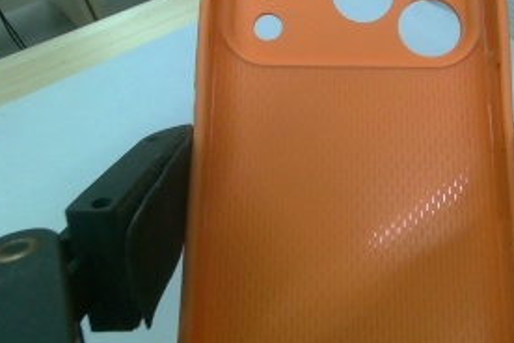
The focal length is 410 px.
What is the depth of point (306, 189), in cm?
8.7
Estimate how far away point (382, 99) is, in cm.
9.1
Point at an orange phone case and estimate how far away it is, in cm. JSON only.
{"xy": [356, 243], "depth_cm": 8.5}
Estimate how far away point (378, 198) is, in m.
0.087
